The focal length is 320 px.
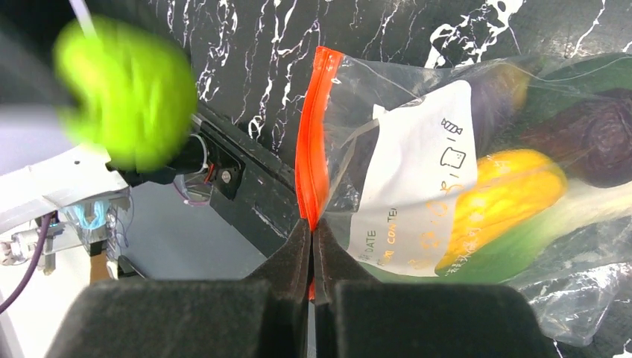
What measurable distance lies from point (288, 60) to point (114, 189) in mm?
290

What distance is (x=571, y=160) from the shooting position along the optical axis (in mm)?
229

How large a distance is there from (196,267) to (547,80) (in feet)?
1.999

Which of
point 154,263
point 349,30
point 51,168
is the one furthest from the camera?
point 154,263

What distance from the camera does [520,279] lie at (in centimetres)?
27.6

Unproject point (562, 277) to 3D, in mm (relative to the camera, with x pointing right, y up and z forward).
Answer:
(201, -77, 261)

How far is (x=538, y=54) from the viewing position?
9.82 inches

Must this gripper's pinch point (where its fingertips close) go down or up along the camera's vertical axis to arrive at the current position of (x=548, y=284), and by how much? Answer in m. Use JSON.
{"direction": "down", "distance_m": 0.066}

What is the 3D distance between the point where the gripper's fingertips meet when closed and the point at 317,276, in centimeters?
6.5

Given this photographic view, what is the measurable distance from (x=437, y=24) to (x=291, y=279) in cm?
29.4

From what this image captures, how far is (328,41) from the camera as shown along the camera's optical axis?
0.366 meters

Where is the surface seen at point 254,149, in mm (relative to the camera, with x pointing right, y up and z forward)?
(-91, 48, 474)

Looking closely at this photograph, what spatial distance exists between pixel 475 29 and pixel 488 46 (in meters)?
0.019

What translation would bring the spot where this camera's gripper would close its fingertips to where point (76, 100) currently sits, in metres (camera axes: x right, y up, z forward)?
(-0.113, 0.058, 0.004)

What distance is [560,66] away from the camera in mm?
241

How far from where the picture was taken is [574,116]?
0.233 meters

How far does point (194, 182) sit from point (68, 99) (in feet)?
1.447

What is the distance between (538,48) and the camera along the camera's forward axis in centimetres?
24.9

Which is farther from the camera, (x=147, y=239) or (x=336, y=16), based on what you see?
(x=147, y=239)

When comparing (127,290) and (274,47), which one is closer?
(127,290)

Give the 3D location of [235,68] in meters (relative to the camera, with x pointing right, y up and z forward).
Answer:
(-0.119, 0.166, 0.470)

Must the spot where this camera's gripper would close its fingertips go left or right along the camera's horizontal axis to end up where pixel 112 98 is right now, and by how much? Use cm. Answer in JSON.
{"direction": "left", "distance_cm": 9.4}

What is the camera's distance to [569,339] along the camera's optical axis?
0.263 metres

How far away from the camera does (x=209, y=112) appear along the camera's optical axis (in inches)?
20.55

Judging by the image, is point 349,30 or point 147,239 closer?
point 349,30

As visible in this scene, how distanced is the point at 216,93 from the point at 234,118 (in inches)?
2.20

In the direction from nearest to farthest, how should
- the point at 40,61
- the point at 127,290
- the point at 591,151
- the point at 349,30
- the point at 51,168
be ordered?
1. the point at 127,290
2. the point at 40,61
3. the point at 591,151
4. the point at 349,30
5. the point at 51,168
